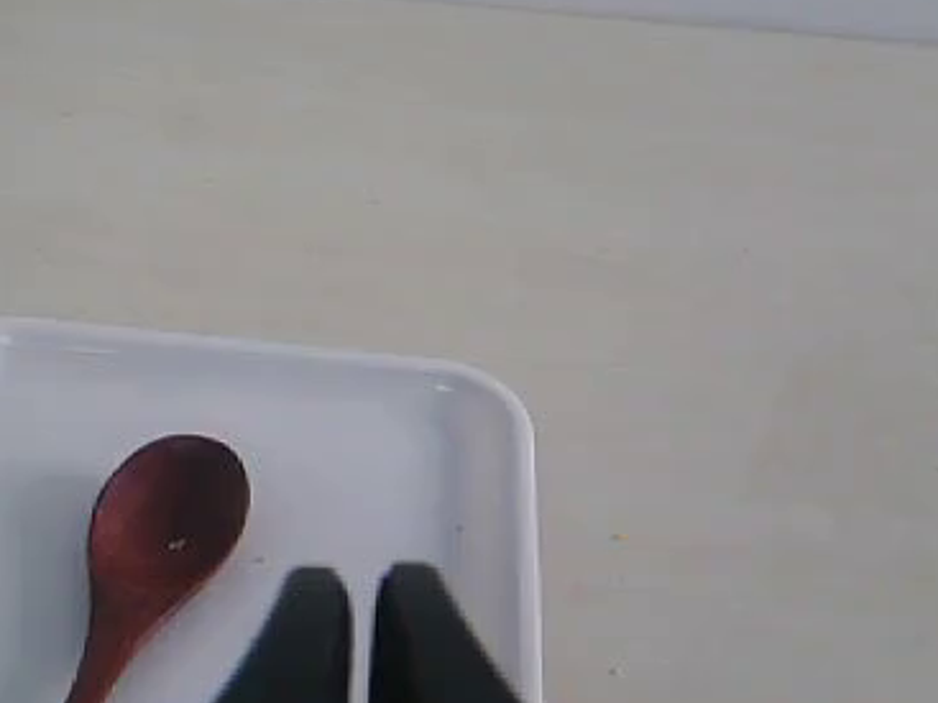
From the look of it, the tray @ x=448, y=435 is 39 cm from the camera.
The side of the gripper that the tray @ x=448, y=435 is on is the right.
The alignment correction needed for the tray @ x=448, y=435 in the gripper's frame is 2 cm right and 10 cm down.
